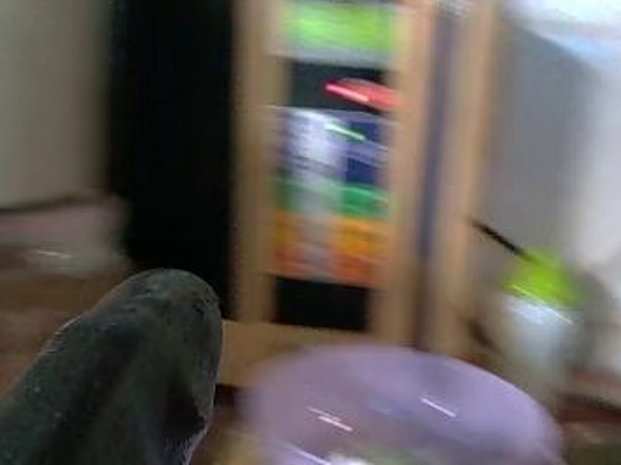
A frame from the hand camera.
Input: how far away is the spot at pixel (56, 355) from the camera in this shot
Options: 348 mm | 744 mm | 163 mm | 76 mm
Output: 76 mm
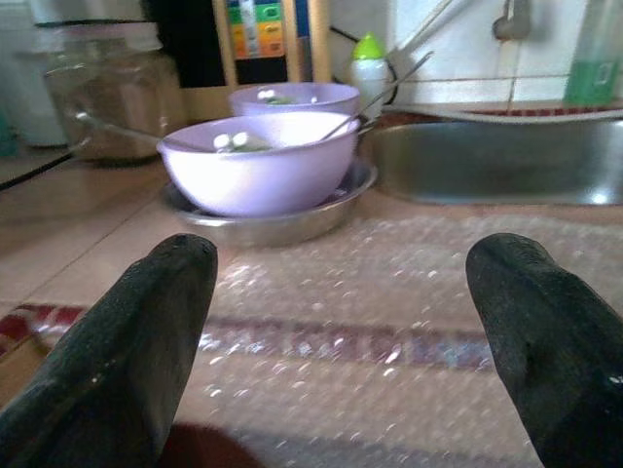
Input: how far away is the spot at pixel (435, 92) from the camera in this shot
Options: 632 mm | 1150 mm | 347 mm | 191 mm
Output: 632 mm
